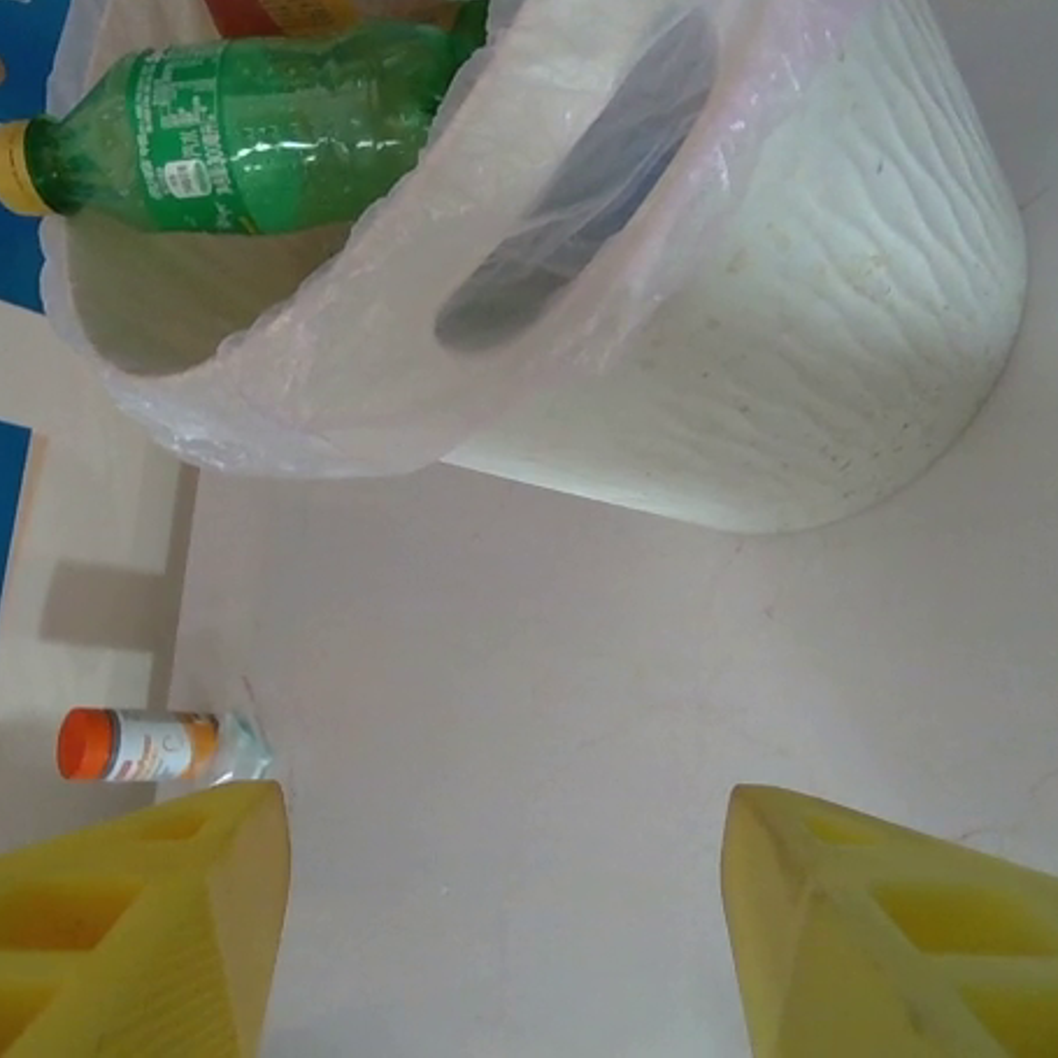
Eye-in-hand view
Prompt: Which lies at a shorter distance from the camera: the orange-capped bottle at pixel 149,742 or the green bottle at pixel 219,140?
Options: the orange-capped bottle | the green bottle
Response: the green bottle

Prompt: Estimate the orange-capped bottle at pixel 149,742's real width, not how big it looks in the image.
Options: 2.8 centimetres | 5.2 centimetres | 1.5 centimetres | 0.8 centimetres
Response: 5.2 centimetres

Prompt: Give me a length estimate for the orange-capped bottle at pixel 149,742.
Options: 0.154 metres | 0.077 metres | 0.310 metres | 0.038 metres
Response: 0.154 metres

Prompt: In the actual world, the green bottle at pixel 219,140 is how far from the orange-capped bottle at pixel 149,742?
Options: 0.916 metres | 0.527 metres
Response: 0.527 metres

